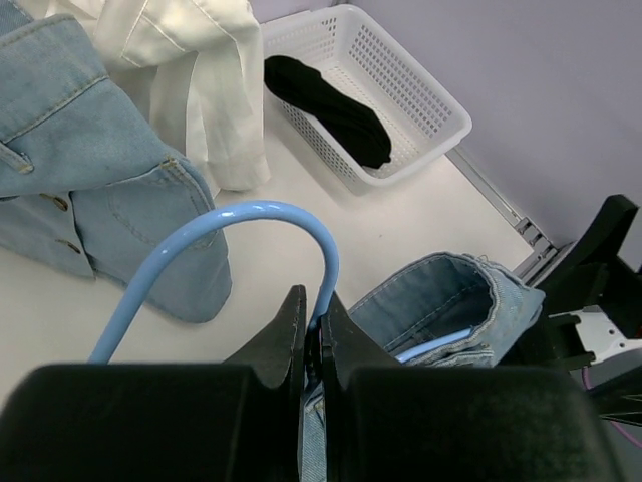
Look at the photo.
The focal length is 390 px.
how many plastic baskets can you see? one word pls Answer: One
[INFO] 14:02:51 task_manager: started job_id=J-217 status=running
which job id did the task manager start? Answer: Job J-217
Which one is less deep in the scene, pixel column 357, row 234 or pixel column 173, row 333? Answer: pixel column 173, row 333
Checking: how far is pixel column 268, row 278 from my camera right now (mm)? Leave out the unit. Answer: 588
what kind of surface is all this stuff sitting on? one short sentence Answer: It's sitting on a plain white tabletop.
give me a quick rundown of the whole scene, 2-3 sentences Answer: A black gripper is at a light blue curved rod that looks like part of a hanger, with a light blue denim garment next to it. More denim and some white fabric lie at the upper left of a white table. A white plastic basket with a black cloth item hanging over its edge is at the back.
For this image, determine the depth of the white basket seen at column 431, row 100. I need it in mm. Leave out the unit. Answer: 717
